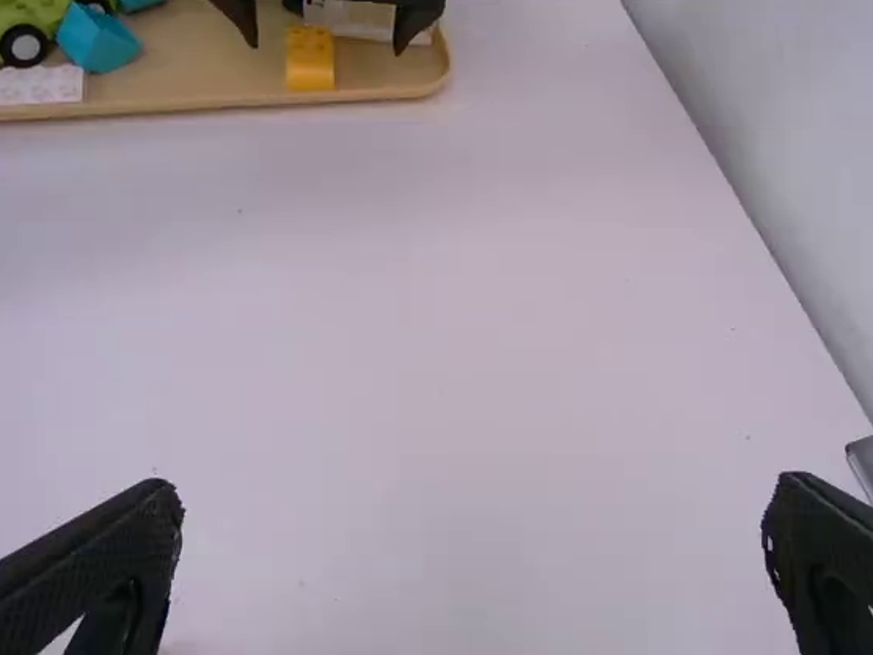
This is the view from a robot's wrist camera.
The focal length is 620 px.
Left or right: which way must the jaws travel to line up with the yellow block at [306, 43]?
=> Left for the yellow block at [306, 43].
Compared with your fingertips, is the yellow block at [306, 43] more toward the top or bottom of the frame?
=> The yellow block at [306, 43] is nearer the top of the frame than the fingertips.
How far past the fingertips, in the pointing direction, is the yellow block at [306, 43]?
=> That'd be 38.8 cm.
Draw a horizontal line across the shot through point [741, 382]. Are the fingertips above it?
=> No.
